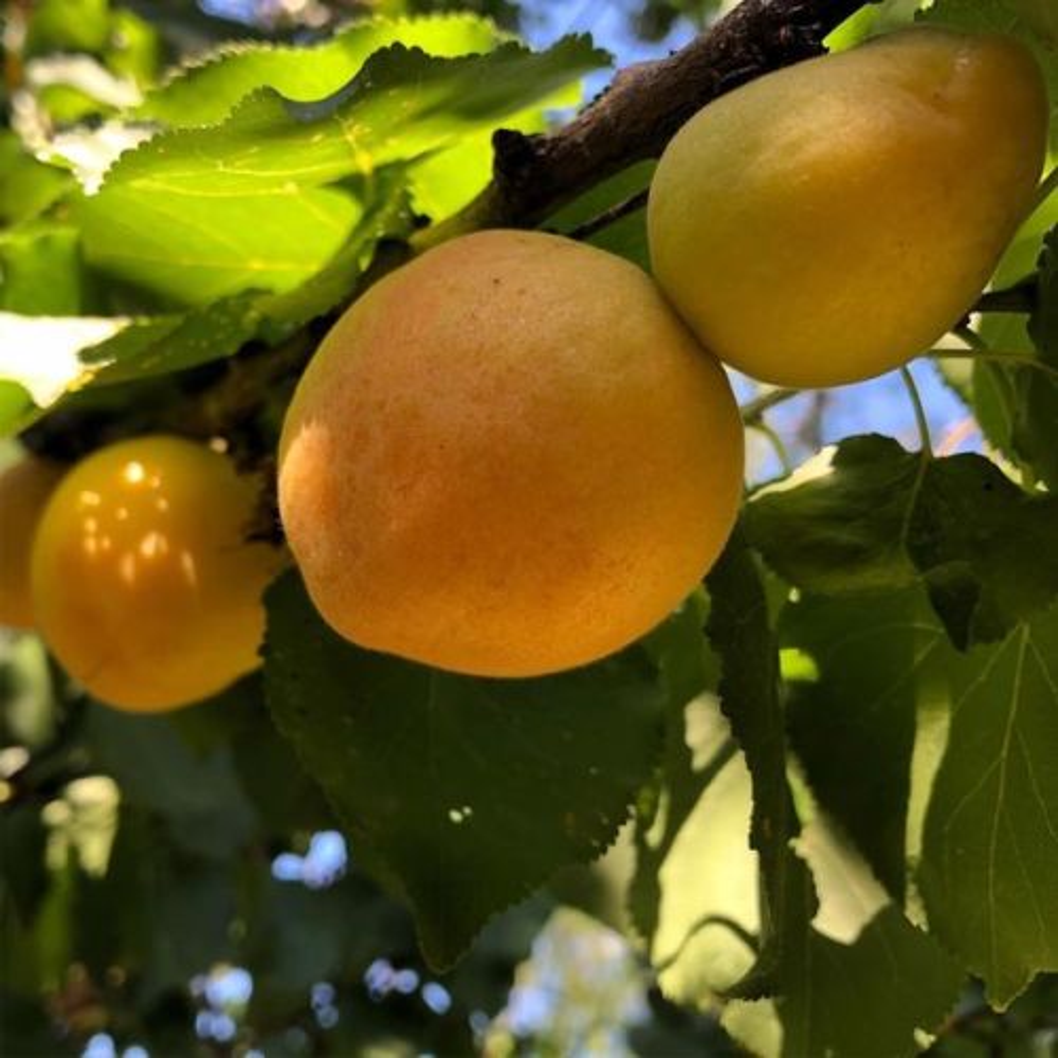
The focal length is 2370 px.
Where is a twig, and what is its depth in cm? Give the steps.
Pixel: (610, 216)
Opposite edges: (570, 238), (648, 195)
Span in the image = √((648 - 570)² + (238 - 195)²) = 89 px
True span ≈ 1.0 cm
Depth = focal length × true span / span in the image = 2370 × 1.0 / 89 = 26.6 cm
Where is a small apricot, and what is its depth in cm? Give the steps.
Pixel: (151, 574)
Opposite edges: (151, 436), (153, 709)
Span in the image = √((153 - 151)² + (709 - 436)²) = 273 px
True span ≈ 3.8 cm
Depth = focal length × true span / span in the image = 2370 × 3.8 / 273 = 33.0 cm
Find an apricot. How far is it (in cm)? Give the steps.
Pixel: (508, 460)
Opposite edges: (293, 549), (716, 367)
Span in the image = √((716 - 293)² + (549 - 367)²) = 460 px
True span ≈ 4.7 cm
Depth = focal length × true span / span in the image = 2370 × 4.7 / 460 = 24.2 cm
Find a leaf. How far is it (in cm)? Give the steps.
Pixel: (288, 170)
Opposite edges: (89, 259), (585, 43)
Span in the image = √((585 - 89)² + (259 - 43)²) = 541 px
True span ≈ 6.7 cm
Depth = focal length × true span / span in the image = 2370 × 6.7 / 541 = 29.4 cm
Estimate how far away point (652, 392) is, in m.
0.24
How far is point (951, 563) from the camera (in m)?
0.27
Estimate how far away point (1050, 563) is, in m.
0.26
